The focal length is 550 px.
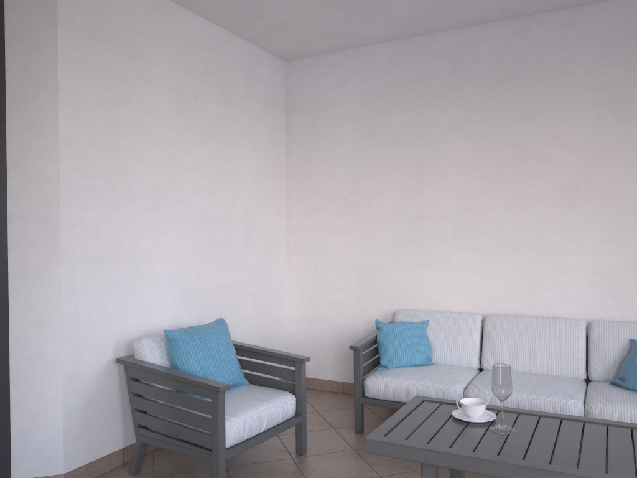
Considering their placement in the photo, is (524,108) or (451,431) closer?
(451,431)

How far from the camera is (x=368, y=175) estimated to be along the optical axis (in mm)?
4549

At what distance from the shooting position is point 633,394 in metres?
3.14

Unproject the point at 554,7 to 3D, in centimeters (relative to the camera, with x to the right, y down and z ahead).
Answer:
(164, -160, 383)

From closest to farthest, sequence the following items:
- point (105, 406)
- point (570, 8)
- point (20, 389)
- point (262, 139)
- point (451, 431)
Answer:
1. point (451, 431)
2. point (20, 389)
3. point (105, 406)
4. point (570, 8)
5. point (262, 139)

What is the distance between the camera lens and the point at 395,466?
3.19m

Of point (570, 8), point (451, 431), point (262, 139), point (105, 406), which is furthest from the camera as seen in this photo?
point (262, 139)

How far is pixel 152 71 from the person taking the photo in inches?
137

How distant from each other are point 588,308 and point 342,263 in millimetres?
1889

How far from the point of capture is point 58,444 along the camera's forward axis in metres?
2.90

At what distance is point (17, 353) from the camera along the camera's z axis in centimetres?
284

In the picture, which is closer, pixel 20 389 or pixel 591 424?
pixel 591 424

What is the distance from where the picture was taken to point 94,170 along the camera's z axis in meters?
3.09

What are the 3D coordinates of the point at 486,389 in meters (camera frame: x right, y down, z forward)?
(1.02, 0.92, 3.35)

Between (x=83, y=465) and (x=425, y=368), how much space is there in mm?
2197

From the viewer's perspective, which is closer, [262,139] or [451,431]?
[451,431]

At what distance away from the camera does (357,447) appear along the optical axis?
3.49m

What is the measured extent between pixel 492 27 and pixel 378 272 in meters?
2.05

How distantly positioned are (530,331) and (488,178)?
1.15 meters

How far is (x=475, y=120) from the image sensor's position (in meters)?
4.14

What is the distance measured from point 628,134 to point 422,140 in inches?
55.6

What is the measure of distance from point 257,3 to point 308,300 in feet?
7.95

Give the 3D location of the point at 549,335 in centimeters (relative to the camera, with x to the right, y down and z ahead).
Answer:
(154, 64, 369)
